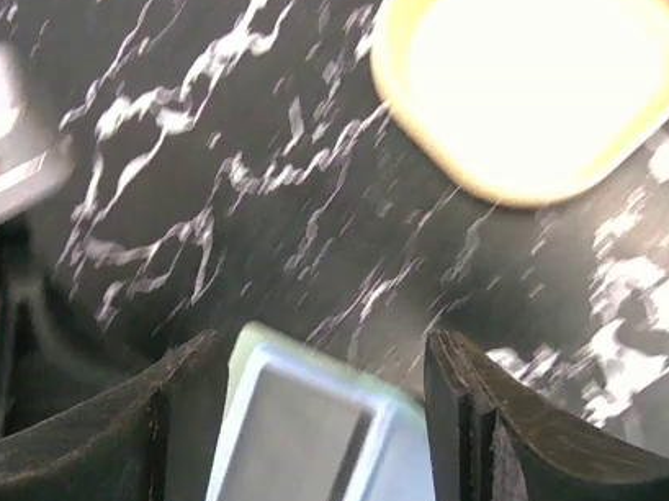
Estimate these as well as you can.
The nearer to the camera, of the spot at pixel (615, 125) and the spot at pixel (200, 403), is the spot at pixel (200, 403).
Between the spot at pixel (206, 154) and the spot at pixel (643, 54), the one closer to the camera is the spot at pixel (643, 54).
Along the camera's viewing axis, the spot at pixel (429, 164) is twenty-seven centimetres out.
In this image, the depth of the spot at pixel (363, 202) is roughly twenty-eight centimetres.
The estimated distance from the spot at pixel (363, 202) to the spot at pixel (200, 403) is seventeen centimetres.
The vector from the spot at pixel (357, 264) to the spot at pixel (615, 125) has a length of twelve centimetres.
